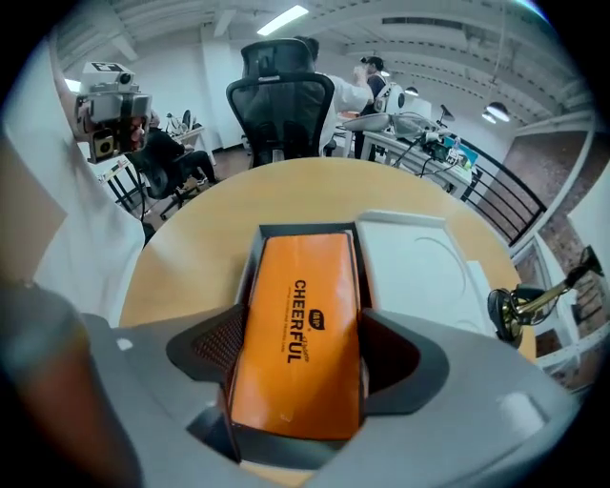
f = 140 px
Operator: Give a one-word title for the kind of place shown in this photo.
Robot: Office
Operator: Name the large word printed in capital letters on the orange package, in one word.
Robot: CHEERFUL
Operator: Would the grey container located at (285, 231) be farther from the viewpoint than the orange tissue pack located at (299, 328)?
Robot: yes
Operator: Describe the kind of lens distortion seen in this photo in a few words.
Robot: Strong wide-angle fisheye distortion
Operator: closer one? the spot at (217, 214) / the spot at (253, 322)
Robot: the spot at (253, 322)
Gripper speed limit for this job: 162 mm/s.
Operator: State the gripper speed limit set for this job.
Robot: The gripper speed limit is 162 mm/s.
